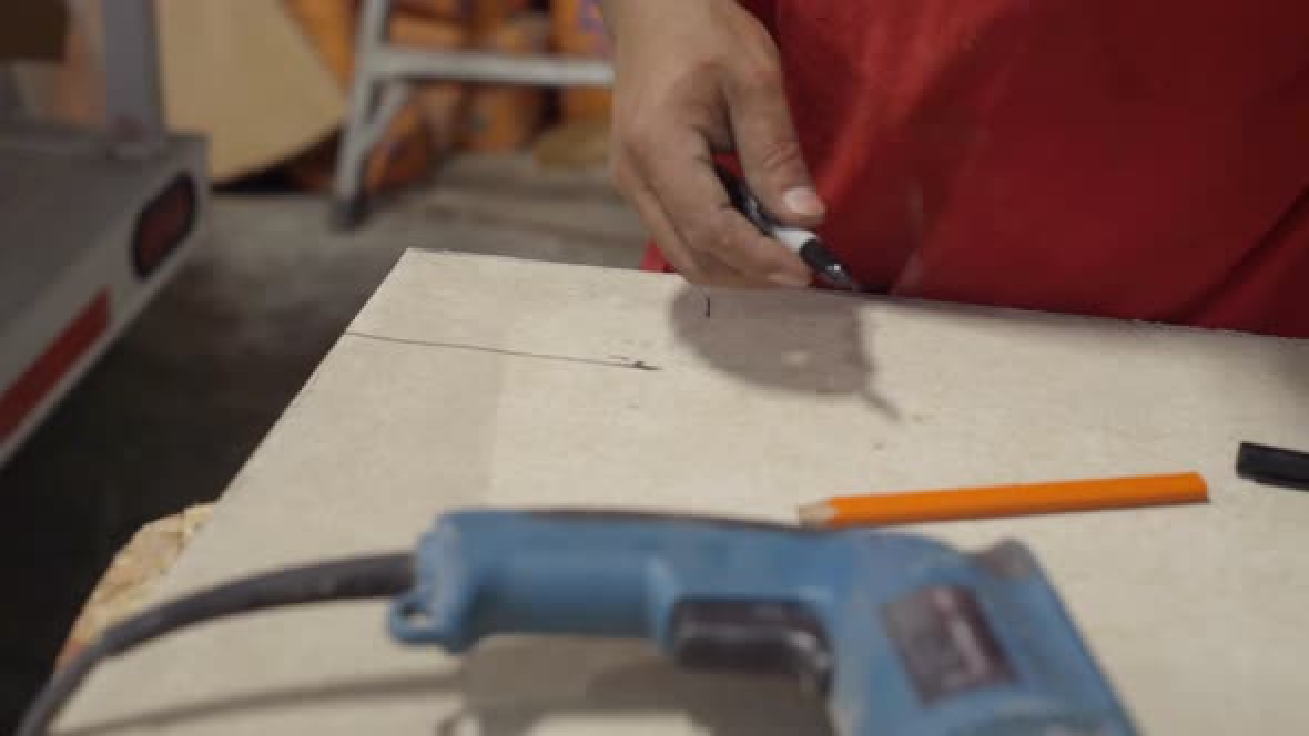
The orange pencil lies at roughly 0.726 metres from the camera.
The image puts point (708, 340) at a depth of 0.822 metres.
The depth at point (992, 145) is 0.869 metres.
Taking depth into account, point (575, 307) and point (992, 145) are 0.218 metres apart.
The image puts point (575, 307) at a depth of 0.839 metres.
Taking depth into account, point (409, 366) and the orange pencil near (1003, 499) are 0.259 metres apart.
The depth at point (409, 366) is 0.781 metres.
